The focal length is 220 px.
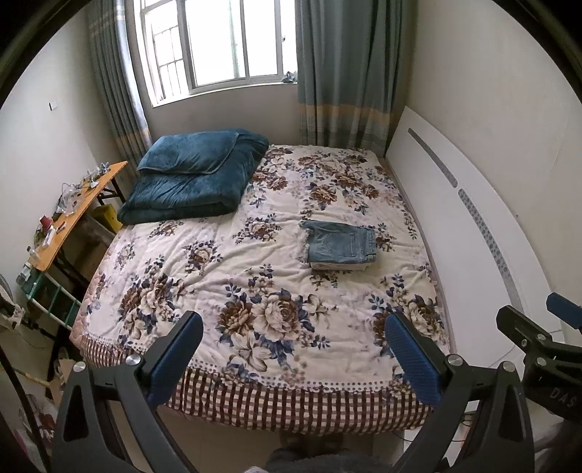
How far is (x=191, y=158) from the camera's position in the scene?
1217mm

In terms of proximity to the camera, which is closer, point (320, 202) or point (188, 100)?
point (320, 202)

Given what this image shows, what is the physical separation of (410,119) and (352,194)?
2.391 feet

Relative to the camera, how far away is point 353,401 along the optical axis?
0.57 m

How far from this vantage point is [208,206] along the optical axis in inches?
43.86

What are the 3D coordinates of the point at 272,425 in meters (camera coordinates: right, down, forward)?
(-0.053, 0.536, 0.528)

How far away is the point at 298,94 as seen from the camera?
1432 millimetres

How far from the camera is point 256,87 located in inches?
58.22

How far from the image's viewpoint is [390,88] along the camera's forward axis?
1.21 meters

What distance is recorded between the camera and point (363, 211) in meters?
1.15

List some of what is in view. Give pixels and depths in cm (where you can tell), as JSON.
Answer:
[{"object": "folded dark teal quilt", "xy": [193, 175], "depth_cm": 121.0}, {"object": "white headboard panel", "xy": [473, 233], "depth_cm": 66.2}, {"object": "floral bed cover", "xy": [233, 277], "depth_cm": 88.3}, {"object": "cluttered wooden desk", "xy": [73, 215]}]

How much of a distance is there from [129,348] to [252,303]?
1.835 ft

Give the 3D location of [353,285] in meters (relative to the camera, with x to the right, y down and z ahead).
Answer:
(0.250, 0.139, 0.850)

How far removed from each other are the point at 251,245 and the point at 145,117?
6.581 feet

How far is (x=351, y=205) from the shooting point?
1179mm

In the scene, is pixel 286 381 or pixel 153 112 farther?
pixel 153 112

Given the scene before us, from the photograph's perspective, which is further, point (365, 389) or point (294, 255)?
point (294, 255)

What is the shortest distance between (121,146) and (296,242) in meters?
2.33
